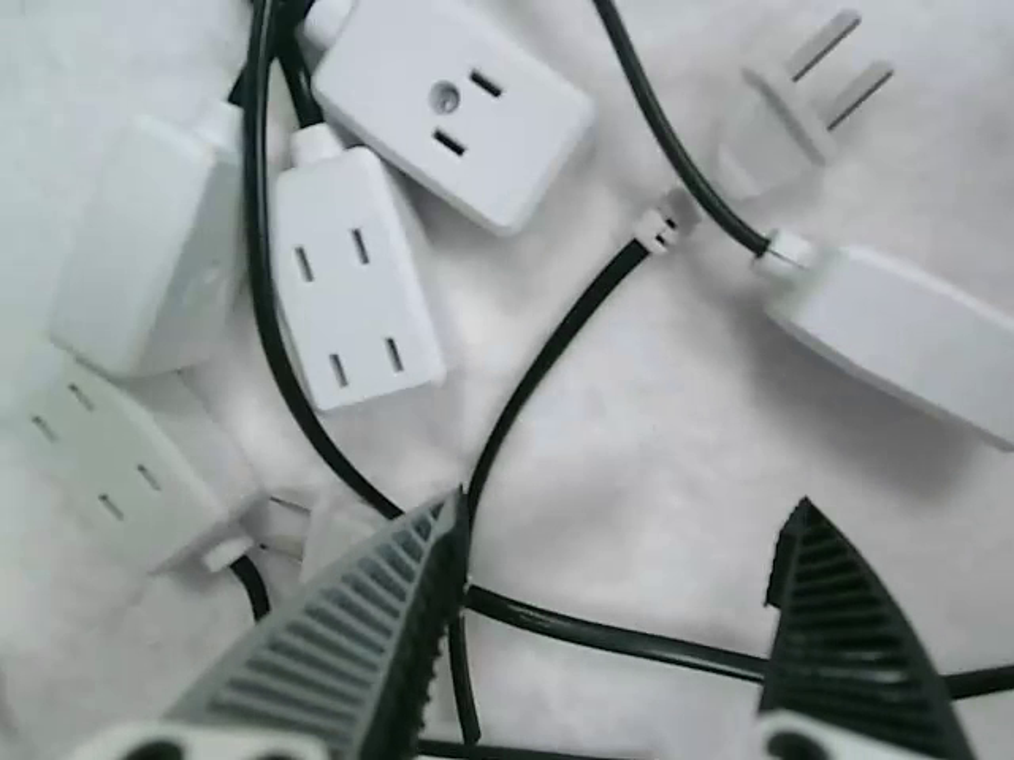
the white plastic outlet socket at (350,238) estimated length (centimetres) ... 5
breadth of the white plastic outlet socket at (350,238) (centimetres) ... 3
